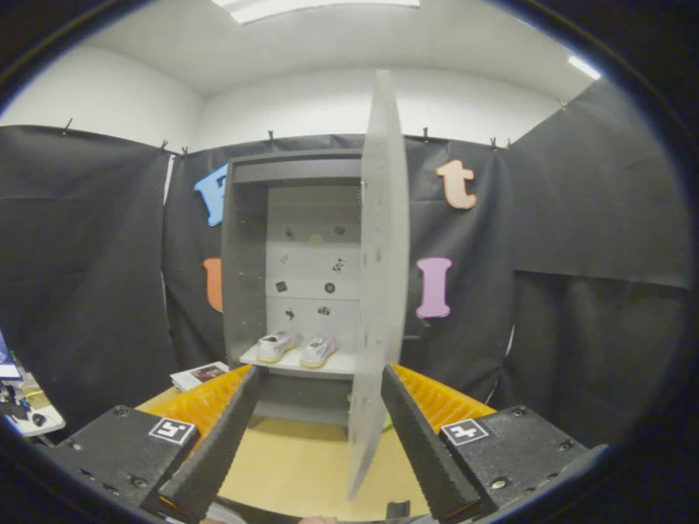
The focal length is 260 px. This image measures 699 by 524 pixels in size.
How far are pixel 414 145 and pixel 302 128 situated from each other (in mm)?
684

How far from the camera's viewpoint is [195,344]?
3.741 ft

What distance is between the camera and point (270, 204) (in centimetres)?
90.1

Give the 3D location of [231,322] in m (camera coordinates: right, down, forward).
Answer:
(-0.320, 0.190, 0.628)

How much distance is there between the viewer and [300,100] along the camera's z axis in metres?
1.381

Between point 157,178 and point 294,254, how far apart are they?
1055 millimetres

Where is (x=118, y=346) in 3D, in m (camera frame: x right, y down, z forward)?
(-1.111, 0.459, 0.793)

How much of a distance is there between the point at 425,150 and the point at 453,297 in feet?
2.878

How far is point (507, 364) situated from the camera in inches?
42.47

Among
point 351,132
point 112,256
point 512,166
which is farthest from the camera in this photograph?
point 351,132

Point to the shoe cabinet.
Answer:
(291, 258)

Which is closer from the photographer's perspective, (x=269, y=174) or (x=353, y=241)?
(x=269, y=174)

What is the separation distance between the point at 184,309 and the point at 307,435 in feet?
3.183

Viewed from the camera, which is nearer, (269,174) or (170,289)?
(269,174)

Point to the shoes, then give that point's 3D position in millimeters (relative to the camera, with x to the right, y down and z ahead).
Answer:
(316,353), at (-88, 295, 675)

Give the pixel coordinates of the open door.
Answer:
(381, 283)

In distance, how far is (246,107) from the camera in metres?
1.414

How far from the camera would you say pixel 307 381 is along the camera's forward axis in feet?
2.736

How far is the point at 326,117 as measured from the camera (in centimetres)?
135.3

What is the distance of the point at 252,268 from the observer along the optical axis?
2.535ft
